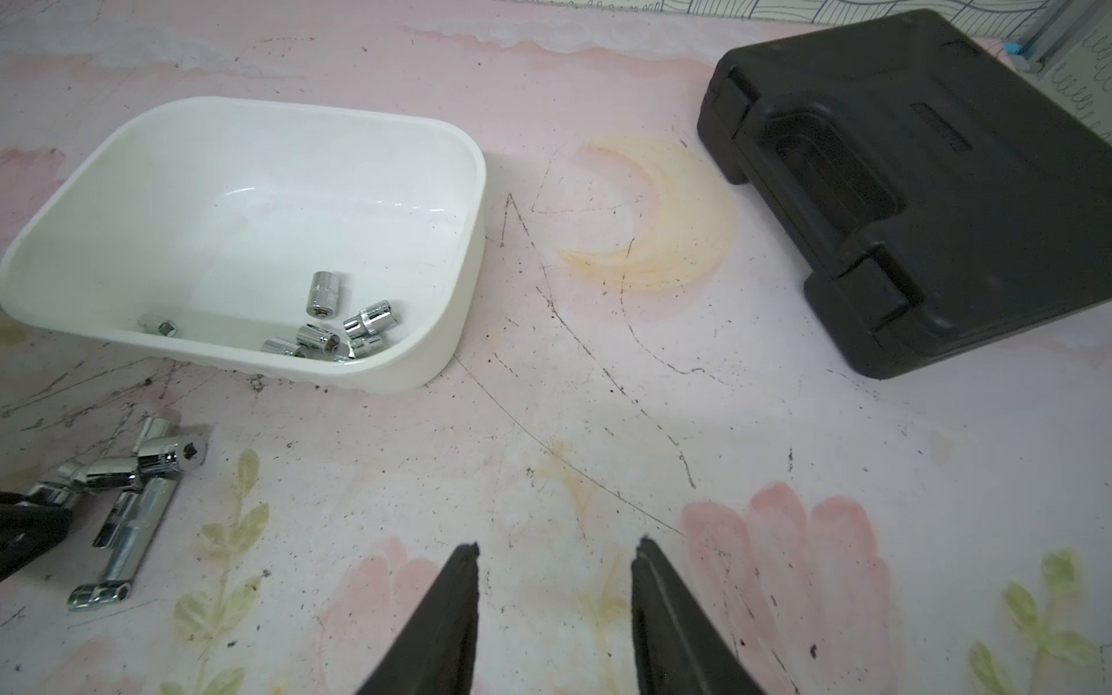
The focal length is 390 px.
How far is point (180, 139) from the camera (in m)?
0.268
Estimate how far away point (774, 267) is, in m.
0.279
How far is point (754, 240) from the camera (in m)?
0.289
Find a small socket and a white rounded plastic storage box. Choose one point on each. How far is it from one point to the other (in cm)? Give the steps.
Small socket: pixel (322, 305), depth ≈ 26.4 cm
White rounded plastic storage box: pixel (229, 196), depth ≈ 30.6 cm
Difference in the image plane ≈ 12.8 cm
Depth difference = 30.6 - 26.4 = 4.2 cm
Straight-line distance = √(difference in the image plane² + depth difference²) = √(12.8² + 4.2²) = 13.5 cm
